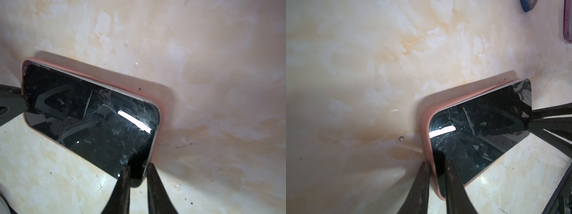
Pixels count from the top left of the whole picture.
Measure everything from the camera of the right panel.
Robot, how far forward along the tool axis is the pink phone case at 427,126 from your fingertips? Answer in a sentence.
For the fingertips to be even with the pink phone case at 427,126, the arm must advance 0.009 m.
